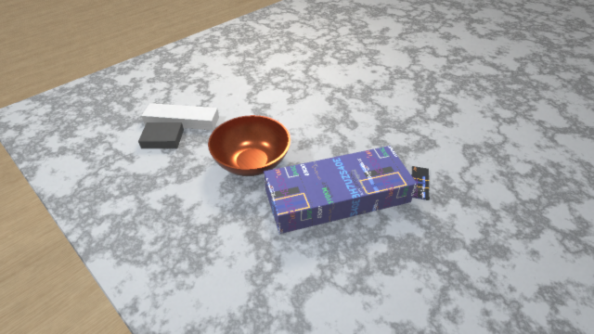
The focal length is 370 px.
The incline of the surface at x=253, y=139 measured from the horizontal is 40°.
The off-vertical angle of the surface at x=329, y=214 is 0°.
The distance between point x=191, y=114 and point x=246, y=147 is 137 millimeters.
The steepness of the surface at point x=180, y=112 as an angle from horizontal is 0°.
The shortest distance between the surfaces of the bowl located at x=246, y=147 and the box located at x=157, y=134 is 81 millimeters.
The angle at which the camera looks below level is 45°.
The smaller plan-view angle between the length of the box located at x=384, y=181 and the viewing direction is 74°.
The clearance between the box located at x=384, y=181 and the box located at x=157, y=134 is 200 millimeters.
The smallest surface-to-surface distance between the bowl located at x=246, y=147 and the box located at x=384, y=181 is 7 millimeters.
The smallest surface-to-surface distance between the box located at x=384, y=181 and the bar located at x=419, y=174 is 5 millimeters.
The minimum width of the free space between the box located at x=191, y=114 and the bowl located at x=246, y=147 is 54 millimeters.
